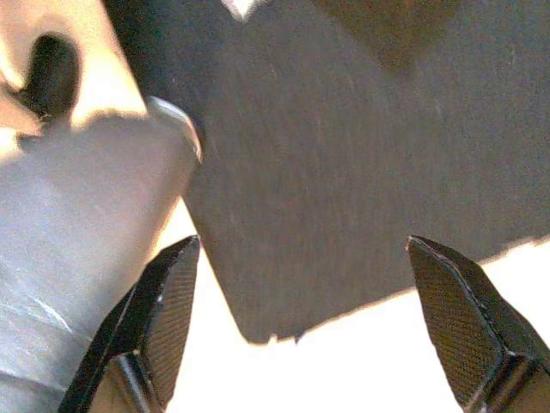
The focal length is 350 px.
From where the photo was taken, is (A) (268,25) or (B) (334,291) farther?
(B) (334,291)

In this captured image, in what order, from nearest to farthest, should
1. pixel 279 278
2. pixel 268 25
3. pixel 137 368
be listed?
pixel 137 368 → pixel 268 25 → pixel 279 278

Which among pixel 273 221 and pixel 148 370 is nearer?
pixel 148 370

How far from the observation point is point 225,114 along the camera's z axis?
0.536 m

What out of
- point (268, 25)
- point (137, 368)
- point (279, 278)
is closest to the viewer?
point (137, 368)

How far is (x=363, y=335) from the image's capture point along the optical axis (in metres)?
0.697

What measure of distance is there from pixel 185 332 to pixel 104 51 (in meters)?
0.557

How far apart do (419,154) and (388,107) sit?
0.095 meters

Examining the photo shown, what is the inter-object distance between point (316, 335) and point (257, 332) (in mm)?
119

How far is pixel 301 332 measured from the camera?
2.278 ft

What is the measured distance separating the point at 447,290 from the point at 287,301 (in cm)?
60.1

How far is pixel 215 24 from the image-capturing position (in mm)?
496

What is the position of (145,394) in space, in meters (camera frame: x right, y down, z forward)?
(-0.028, 0.041, 0.075)

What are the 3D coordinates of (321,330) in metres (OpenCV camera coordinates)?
(0.095, 0.251, 0.694)

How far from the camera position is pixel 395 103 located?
0.537 meters

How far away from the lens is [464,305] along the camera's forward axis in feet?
0.264

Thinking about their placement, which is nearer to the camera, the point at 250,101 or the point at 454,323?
the point at 454,323

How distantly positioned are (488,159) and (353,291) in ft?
1.069

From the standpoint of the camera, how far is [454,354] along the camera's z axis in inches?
3.35

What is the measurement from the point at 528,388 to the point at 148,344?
78mm

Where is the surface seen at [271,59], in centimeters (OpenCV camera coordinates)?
(-0.5, -21.3, 51.2)

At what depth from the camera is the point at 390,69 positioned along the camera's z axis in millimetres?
522

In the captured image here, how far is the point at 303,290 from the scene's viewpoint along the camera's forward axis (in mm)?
658
